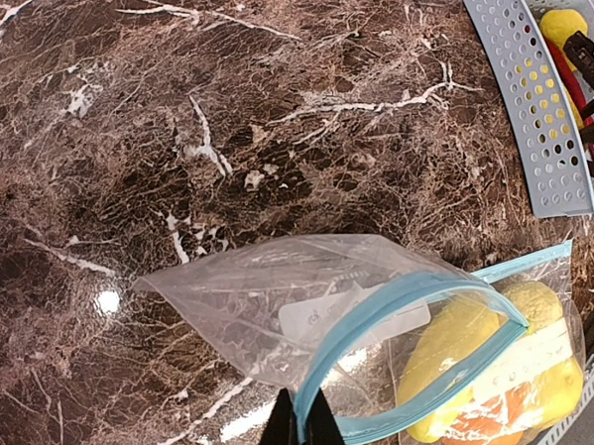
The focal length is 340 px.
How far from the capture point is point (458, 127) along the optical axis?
0.940 ft

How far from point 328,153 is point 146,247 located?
0.153 meters

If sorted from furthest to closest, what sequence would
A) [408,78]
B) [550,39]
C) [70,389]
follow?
1. [550,39]
2. [408,78]
3. [70,389]

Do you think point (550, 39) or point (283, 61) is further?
point (550, 39)

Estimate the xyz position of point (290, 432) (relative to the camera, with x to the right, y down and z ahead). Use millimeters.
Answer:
(-1, 48, 68)

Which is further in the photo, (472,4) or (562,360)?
(472,4)

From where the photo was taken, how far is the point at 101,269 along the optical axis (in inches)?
8.54

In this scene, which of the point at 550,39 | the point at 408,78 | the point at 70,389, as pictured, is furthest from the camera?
the point at 550,39

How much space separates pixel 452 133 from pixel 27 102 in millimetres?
380

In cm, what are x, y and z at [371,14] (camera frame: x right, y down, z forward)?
(7.3, -20.1, 28.2)

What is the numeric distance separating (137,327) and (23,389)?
12.8 centimetres

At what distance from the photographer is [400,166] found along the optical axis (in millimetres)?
269

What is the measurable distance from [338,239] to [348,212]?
0.022 m

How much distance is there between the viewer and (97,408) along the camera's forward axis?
8.02 inches

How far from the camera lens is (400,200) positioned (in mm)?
266

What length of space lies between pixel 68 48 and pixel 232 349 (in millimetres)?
288

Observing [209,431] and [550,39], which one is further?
[550,39]

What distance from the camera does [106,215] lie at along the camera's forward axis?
0.221 m

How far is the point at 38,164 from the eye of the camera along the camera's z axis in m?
0.212

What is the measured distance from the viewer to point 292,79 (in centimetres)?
25.9

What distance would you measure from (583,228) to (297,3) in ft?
1.359

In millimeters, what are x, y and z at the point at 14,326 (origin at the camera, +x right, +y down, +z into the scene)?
(-224, 83, 196)

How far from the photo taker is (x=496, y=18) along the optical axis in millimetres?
271
